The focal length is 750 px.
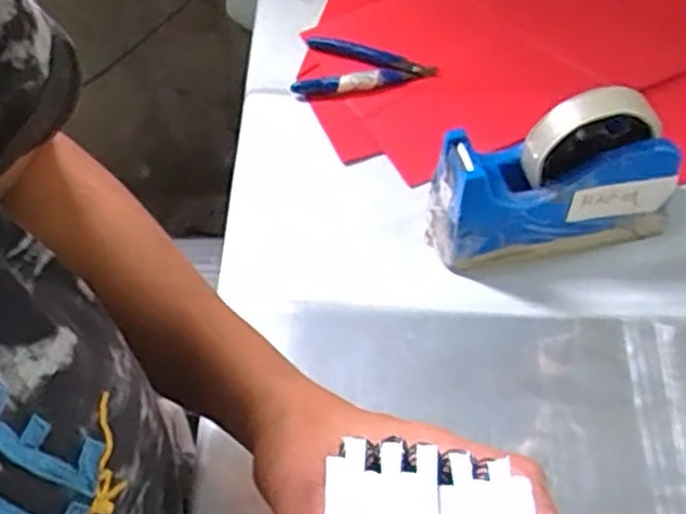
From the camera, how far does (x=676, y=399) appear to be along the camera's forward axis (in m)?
0.470

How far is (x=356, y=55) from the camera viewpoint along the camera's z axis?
2.152 ft

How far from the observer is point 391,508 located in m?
0.230

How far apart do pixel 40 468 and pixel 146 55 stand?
1017 millimetres

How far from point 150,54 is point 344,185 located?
65.4 cm

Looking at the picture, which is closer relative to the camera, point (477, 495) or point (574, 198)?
point (477, 495)

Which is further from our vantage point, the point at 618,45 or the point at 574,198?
the point at 618,45

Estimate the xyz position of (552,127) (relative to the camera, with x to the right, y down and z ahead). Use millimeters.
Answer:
(132, -82, 467)

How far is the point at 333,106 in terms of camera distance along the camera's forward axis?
0.627 m

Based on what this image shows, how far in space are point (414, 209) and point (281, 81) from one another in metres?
0.186

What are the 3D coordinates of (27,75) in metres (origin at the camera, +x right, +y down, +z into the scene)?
(-0.119, -0.069, 0.285)

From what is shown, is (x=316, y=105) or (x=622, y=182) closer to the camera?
(x=622, y=182)

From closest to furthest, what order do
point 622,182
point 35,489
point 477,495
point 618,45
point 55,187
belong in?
1. point 35,489
2. point 477,495
3. point 55,187
4. point 622,182
5. point 618,45

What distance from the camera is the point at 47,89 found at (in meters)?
0.296

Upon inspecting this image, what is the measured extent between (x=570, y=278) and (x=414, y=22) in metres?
0.319

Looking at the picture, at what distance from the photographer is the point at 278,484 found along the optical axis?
0.874ft

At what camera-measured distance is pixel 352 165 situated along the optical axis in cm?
59.6

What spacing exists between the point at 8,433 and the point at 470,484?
133mm

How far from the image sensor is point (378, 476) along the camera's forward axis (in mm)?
235

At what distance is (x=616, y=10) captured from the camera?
650 millimetres

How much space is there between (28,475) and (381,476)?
0.334 ft

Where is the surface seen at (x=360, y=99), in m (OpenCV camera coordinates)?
(0.015, -0.132, 0.624)

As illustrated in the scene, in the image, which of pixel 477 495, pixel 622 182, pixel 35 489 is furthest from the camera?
pixel 622 182
